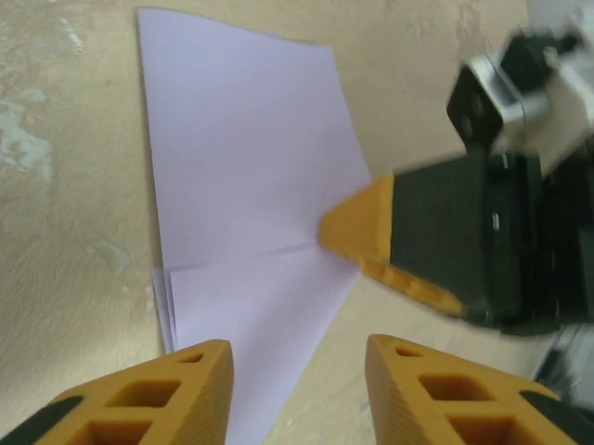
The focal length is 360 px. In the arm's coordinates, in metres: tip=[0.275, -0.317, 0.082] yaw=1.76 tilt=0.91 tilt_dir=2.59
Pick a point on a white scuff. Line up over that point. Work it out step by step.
White scuff: pixel (25, 152)
Spot straight below the gripper: (188, 326)
Gap right in the image ≈ -0.059 m
Gap up in the image ≈ 0.057 m
Image right, in the arm's axes = (cos(yaw), sin(yaw)) = (cos(1.76), sin(1.76)) = (-0.188, 0.982)
Image up, in the arm's axes = (-sin(yaw), cos(yaw)) = (-0.982, -0.188)
Move = gap right × image right + gap up × image up = -0.059 × (-0.188, 0.982) + 0.057 × (-0.982, -0.188) = (-0.045, -0.069) m
Goal = tip + move = (0.275, -0.317) + (-0.045, -0.069) = (0.230, -0.386) m
Distance to move = √((-0.045)² + (-0.069)²) = 0.082 m
Lined up already (within 0.02 m)? 0.082 ≥ 0.02, so no
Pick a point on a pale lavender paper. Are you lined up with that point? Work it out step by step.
Pale lavender paper: pixel (275, 306)
Spot straight below the gripper: (188, 326)
Gap right in the image ≈ 0.043 m
Gap up in the image ≈ 0.006 m
Image right, in the arm's axes = (cos(yaw), sin(yaw)) = (cos(1.76), sin(1.76)) = (-0.188, 0.982)
Image up, in the arm's axes = (-sin(yaw), cos(yaw)) = (-0.982, -0.188)
Move = gap right × image right + gap up × image up = 0.043 × (-0.188, 0.982) + 0.006 × (-0.982, -0.188) = (-0.014, 0.041) m
Goal = tip + move = (0.275, -0.317) + (-0.014, 0.041) = (0.261, -0.276) m
Distance to move = √((-0.014)² + 0.041²) = 0.043 m
Lined up (within 0.02 m)? 0.043 ≥ 0.02, so no
